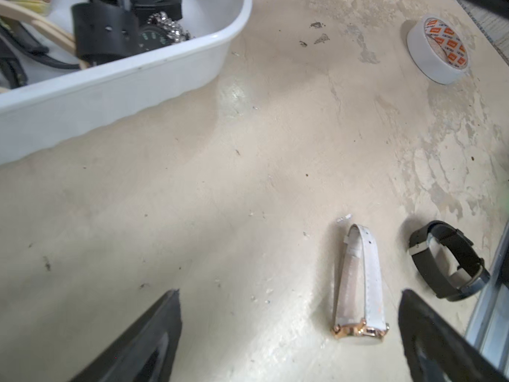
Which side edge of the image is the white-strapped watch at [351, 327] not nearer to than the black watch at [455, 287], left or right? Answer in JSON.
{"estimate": "right"}

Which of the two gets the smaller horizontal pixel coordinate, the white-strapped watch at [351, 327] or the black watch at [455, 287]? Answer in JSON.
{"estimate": "the white-strapped watch"}

